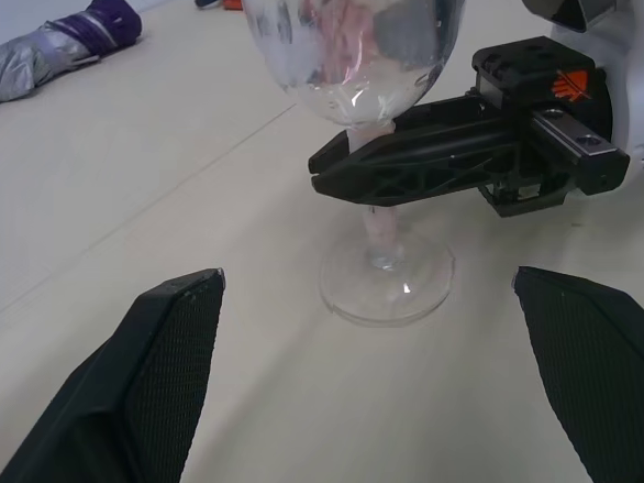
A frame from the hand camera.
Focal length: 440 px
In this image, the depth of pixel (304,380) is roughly 181 millimetres.
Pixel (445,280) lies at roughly 207 millimetres from the camera.
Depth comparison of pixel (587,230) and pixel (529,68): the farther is pixel (587,230).
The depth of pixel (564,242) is 210 millimetres.
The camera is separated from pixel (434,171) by 150 millimetres.
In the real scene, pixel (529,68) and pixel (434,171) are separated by 46 millimetres, point to point.
